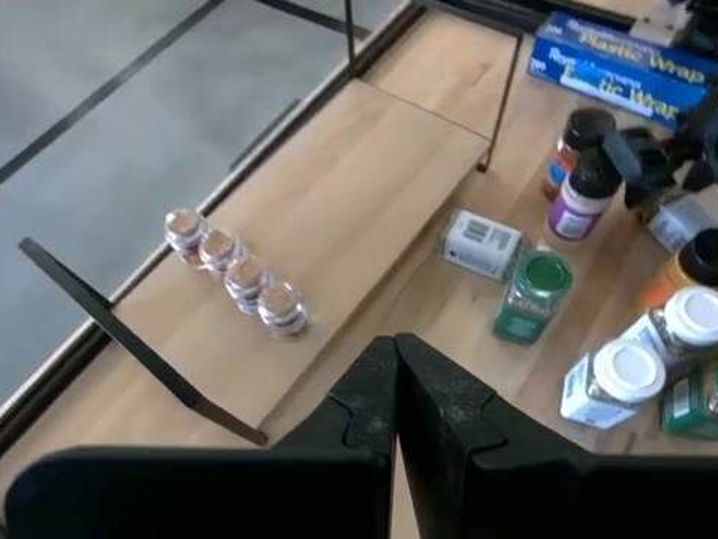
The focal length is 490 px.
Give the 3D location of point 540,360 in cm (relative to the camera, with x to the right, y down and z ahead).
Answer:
(17.6, 8.8, 47.5)

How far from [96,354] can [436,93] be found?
0.532 m

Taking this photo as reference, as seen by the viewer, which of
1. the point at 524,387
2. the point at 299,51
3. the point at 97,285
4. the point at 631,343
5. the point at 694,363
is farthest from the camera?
the point at 299,51

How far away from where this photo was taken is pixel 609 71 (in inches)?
23.80

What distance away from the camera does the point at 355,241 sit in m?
0.501

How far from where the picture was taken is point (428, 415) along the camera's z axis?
7.5 cm

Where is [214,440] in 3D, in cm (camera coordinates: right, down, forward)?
(-13.8, 16.4, 45.6)

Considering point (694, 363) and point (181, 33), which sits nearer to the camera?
point (694, 363)

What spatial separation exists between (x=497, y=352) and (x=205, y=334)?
28.5 cm

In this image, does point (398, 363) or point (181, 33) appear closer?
point (398, 363)

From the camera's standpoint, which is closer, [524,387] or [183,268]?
[524,387]

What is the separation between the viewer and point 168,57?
212.9 cm

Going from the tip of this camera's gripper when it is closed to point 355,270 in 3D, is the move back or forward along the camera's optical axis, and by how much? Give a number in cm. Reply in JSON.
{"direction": "forward", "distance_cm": 37.4}

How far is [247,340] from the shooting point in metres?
0.453

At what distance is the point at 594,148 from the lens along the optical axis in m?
0.453

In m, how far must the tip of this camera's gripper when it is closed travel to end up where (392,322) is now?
0.396

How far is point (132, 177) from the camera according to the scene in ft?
5.860

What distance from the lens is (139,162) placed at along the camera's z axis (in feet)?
5.985

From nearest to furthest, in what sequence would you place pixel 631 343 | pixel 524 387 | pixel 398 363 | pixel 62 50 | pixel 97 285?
1. pixel 398 363
2. pixel 631 343
3. pixel 524 387
4. pixel 97 285
5. pixel 62 50

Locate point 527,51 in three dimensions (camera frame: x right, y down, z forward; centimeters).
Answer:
(23.9, -31.0, 69.6)

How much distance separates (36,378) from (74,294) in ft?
0.716

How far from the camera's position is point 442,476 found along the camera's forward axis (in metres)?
0.070

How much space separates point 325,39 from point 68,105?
114.2 cm

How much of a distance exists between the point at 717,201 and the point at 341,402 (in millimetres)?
634

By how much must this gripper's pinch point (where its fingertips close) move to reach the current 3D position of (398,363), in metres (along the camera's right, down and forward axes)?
(0.001, -0.003, -0.020)

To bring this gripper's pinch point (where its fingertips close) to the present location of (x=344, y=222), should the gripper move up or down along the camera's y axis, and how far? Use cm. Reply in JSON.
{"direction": "up", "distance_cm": 7.0}

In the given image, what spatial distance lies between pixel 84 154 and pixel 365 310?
181.0cm
